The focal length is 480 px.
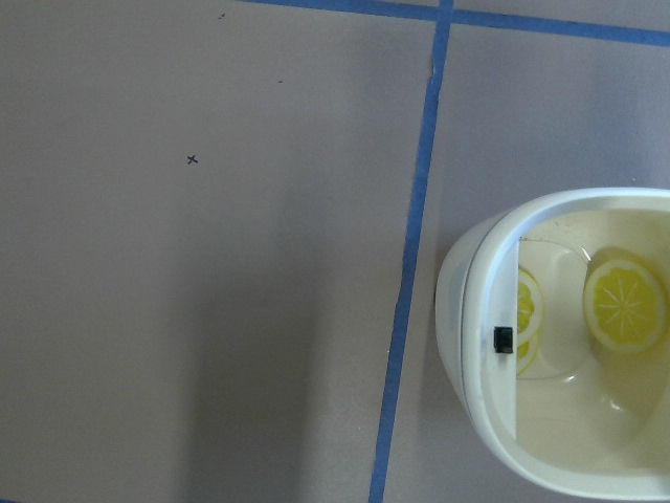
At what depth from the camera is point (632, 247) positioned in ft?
1.000

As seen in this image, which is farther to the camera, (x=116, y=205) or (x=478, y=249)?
(x=116, y=205)

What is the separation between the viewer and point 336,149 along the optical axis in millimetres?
350

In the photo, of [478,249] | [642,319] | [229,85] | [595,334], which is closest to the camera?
[478,249]

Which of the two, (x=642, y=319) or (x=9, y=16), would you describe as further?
(x=9, y=16)

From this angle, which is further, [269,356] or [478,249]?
[269,356]

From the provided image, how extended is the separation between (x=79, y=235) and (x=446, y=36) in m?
0.306

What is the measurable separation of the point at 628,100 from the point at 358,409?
29.0 centimetres

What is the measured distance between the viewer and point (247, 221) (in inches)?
13.94

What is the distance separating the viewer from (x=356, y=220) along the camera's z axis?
1.146 feet

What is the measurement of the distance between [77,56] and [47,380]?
24.5cm

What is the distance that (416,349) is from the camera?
346 millimetres

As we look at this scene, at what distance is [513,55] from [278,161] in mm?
183

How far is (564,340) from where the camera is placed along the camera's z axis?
0.338 metres

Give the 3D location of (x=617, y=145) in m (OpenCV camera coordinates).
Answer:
(0.197, -0.073, 0.338)

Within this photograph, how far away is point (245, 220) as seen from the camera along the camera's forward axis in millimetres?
354

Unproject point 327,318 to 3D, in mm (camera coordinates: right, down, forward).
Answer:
(-7, 49, 350)

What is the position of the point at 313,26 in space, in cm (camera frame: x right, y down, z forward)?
(-1.7, -16.2, 35.2)

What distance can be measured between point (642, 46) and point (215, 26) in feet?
1.001

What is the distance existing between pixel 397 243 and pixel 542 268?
10.2 centimetres

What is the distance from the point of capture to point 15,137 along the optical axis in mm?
365

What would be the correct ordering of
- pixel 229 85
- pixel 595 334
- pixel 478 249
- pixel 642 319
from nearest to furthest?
1. pixel 478 249
2. pixel 642 319
3. pixel 595 334
4. pixel 229 85

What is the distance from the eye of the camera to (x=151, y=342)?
0.358 m
